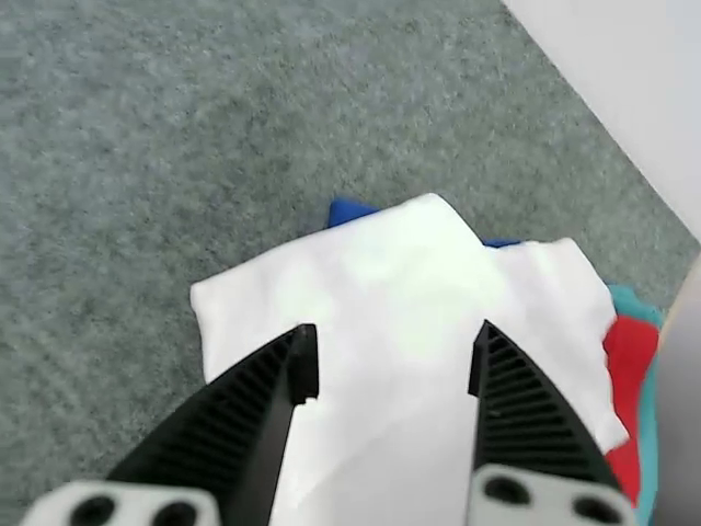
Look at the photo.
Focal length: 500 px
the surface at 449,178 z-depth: 32.3 centimeters
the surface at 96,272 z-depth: 24.0 centimeters
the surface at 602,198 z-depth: 36.0 centimeters
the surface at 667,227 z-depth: 37.2 centimeters
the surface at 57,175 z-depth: 24.9 centimeters
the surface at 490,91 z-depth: 35.2 centimeters
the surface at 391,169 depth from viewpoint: 31.1 centimeters
